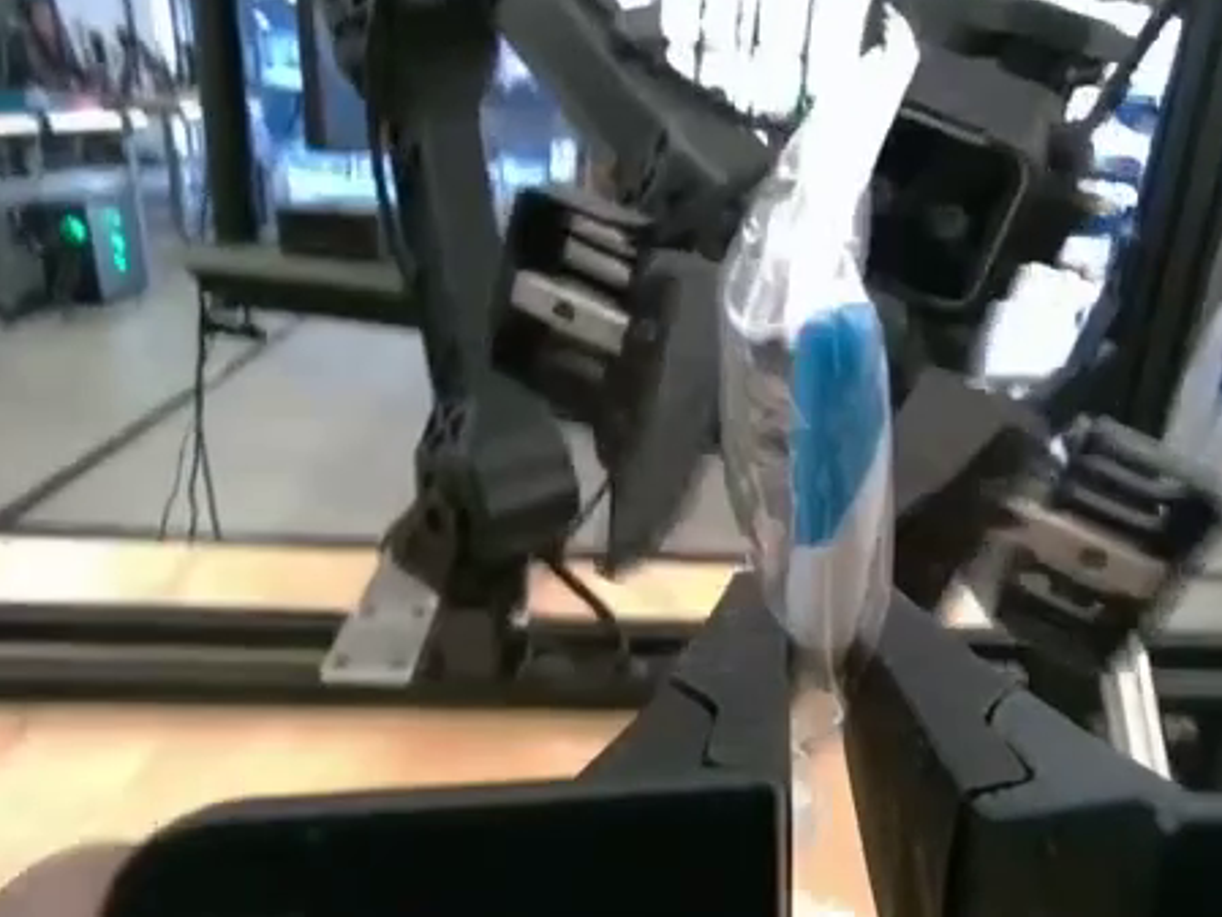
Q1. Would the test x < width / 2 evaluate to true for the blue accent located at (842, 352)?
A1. no

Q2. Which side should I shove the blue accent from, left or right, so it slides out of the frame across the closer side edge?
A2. left

